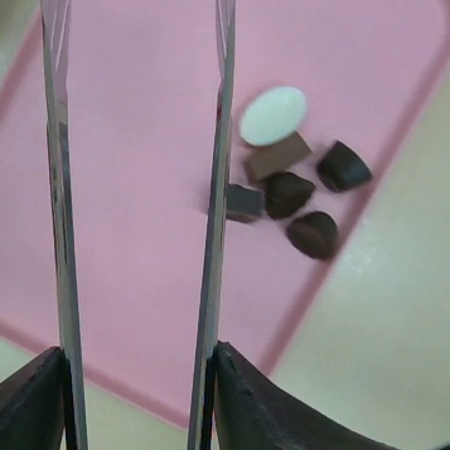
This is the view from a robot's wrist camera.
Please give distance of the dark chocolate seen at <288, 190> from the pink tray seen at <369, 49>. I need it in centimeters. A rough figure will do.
10 centimeters.
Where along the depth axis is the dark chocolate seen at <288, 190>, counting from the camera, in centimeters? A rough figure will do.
28 centimeters.
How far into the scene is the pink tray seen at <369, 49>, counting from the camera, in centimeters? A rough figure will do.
29 centimeters.
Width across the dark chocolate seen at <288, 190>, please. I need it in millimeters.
26 millimeters.
